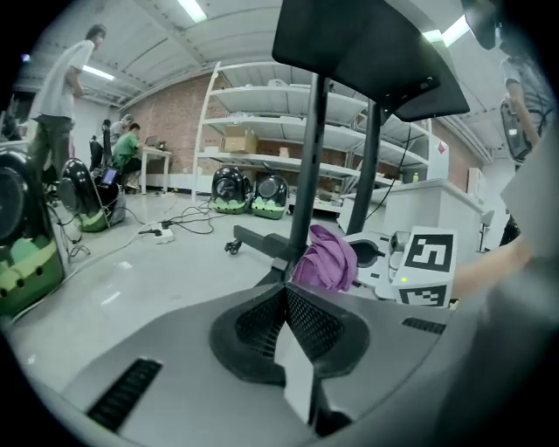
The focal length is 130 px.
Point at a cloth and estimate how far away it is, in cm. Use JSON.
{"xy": [325, 257], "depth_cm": 18.4}
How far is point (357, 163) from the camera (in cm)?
177.8
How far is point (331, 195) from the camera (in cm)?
193.7
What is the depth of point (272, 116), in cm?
177.1
